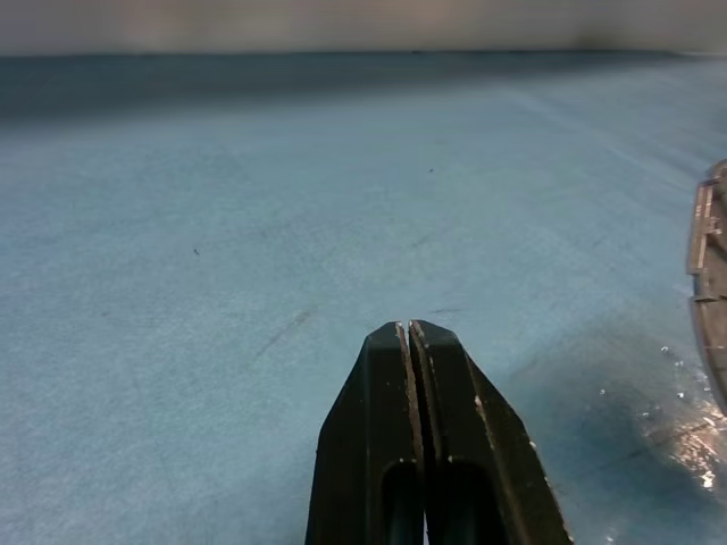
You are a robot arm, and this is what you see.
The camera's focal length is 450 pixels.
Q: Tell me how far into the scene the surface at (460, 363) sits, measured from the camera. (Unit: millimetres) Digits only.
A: 78
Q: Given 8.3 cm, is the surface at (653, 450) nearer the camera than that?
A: No.
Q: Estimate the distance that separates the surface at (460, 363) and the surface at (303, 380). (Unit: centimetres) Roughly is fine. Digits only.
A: 12
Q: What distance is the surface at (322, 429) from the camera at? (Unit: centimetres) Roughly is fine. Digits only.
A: 7
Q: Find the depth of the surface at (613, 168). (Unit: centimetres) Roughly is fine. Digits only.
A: 36
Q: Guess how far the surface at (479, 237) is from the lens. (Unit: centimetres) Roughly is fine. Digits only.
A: 26
